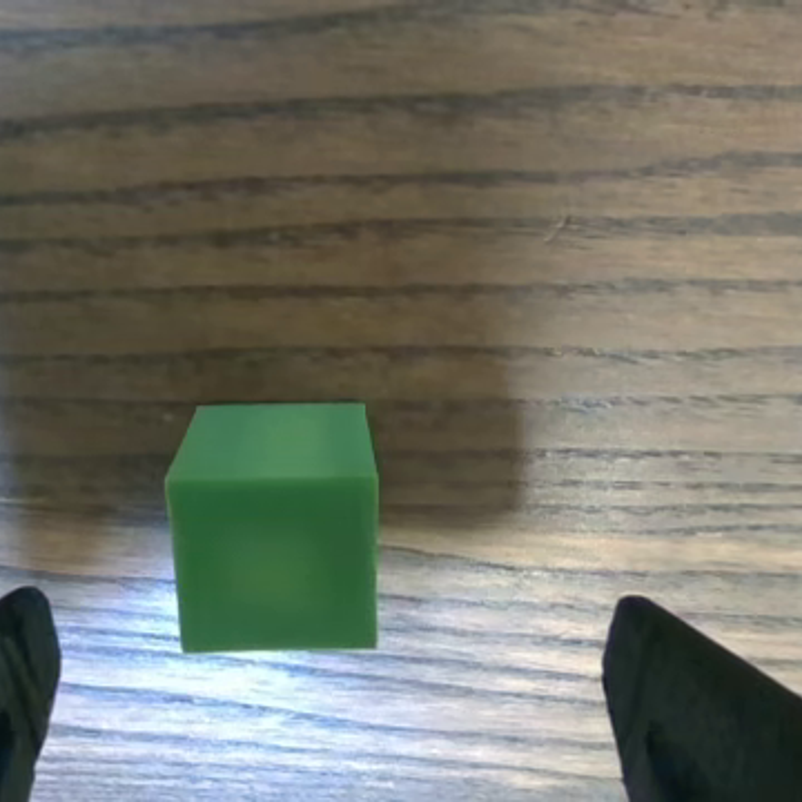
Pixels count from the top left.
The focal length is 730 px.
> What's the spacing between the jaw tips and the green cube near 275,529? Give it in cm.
1.8 centimeters
